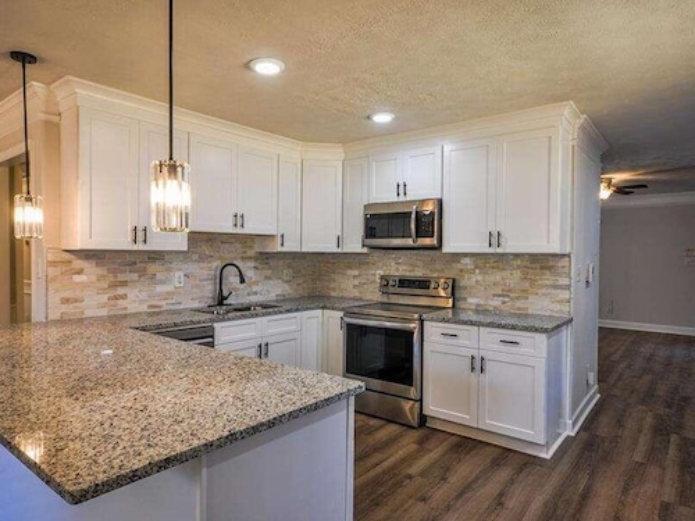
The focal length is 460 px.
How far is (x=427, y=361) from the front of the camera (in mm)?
3515

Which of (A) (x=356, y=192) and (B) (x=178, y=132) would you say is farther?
(A) (x=356, y=192)

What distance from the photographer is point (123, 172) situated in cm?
307

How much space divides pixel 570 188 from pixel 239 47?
2456mm

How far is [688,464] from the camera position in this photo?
2.98 metres

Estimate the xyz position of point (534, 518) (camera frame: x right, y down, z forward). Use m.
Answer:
(0.95, 1.31, 2.36)

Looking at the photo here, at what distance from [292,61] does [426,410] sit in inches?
102

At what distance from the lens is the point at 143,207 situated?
317 cm

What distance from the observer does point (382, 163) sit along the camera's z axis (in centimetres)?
415

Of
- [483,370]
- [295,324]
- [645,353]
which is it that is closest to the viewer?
[483,370]

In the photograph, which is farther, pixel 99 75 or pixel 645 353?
pixel 645 353

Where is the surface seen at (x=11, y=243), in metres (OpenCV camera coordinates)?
(-2.92, -0.15, 4.03)

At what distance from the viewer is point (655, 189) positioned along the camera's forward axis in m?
7.05

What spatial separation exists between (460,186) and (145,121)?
236cm

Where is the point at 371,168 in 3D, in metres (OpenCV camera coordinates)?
(0.22, -0.83, 4.22)

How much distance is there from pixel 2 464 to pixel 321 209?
3.01 meters

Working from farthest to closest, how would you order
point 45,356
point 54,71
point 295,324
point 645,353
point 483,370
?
1. point 645,353
2. point 295,324
3. point 483,370
4. point 54,71
5. point 45,356

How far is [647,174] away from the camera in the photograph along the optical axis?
574cm

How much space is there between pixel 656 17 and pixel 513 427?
244 cm

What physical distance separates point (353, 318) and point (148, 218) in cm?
176

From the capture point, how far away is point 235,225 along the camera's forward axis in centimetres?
379

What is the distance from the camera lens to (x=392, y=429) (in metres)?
3.51

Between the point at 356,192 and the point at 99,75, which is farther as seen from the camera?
the point at 356,192
